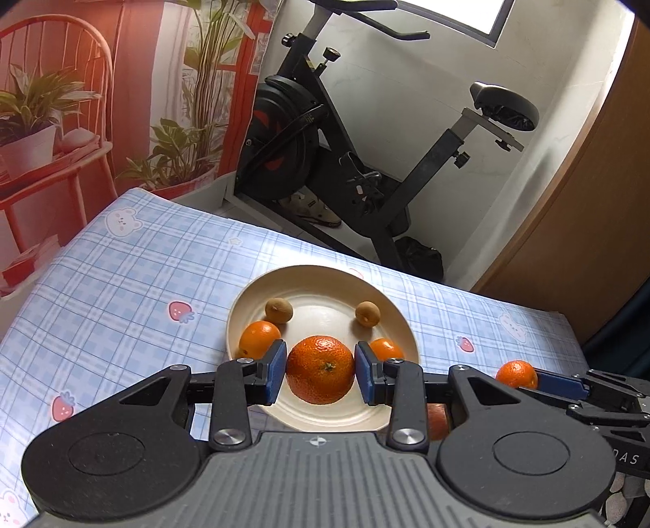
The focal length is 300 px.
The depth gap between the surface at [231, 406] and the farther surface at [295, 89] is eight hundred ten millimetres.
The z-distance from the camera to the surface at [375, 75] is nine hundred ninety-seven millimetres.
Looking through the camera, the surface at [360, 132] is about one thousand one hundred fifty-nine millimetres away.
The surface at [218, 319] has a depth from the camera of two hundred ninety-four millimetres.
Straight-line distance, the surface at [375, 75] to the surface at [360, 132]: two hundred fifty-six millimetres.
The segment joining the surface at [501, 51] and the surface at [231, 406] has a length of one thousand two hundred thirty millimetres.
